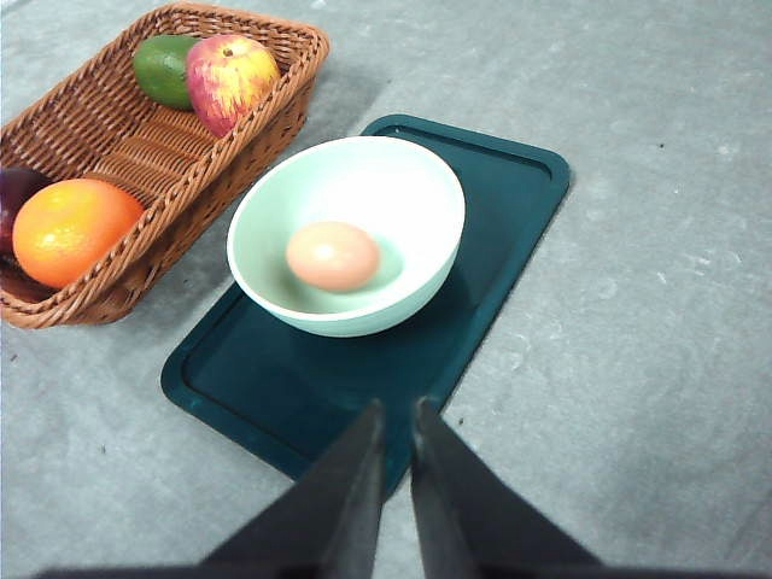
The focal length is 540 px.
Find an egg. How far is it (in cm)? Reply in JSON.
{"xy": [333, 256], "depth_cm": 31.2}
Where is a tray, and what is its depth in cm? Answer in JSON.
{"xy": [483, 241], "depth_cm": 35.1}
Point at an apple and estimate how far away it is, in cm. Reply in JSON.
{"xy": [230, 77], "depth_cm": 38.2}
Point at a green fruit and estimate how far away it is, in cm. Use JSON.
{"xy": [163, 68], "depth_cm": 43.0}
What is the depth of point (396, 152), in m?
0.324
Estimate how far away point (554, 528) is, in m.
0.074
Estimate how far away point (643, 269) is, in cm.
32.5
